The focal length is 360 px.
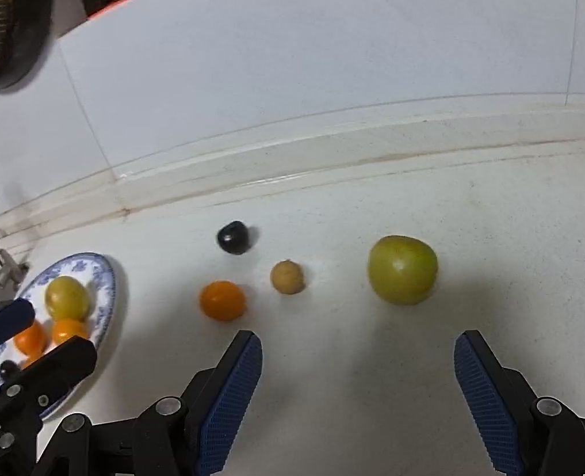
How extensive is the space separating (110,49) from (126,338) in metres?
0.294

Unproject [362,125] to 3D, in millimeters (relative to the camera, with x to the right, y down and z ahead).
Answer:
(72, -121, 361)

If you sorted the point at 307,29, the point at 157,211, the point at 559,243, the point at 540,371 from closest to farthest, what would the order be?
1. the point at 540,371
2. the point at 559,243
3. the point at 307,29
4. the point at 157,211

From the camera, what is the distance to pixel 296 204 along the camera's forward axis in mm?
361

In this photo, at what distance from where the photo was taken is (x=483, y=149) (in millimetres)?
357

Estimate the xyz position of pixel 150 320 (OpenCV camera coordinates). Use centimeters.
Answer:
(-12.9, 7.2, 29.4)

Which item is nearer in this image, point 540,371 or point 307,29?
point 540,371

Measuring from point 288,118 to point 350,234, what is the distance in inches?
5.92

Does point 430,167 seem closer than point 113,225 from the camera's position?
Yes

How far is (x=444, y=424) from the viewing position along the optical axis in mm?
173

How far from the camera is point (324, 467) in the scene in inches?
6.89

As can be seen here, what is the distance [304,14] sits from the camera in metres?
0.292

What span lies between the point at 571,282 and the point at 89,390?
0.407 metres

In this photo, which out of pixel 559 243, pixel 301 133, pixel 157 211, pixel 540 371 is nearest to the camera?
pixel 540 371

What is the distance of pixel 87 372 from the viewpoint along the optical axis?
0.131m

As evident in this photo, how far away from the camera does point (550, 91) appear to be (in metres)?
0.312

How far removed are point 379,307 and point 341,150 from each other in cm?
19.5

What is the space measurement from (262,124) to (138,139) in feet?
0.504

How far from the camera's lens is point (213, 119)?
373 millimetres

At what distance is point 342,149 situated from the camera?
376 millimetres

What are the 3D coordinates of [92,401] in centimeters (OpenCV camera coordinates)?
(-17.6, 13.3, 24.3)

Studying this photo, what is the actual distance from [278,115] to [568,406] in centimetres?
37.0

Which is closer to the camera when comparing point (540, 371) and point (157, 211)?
point (540, 371)
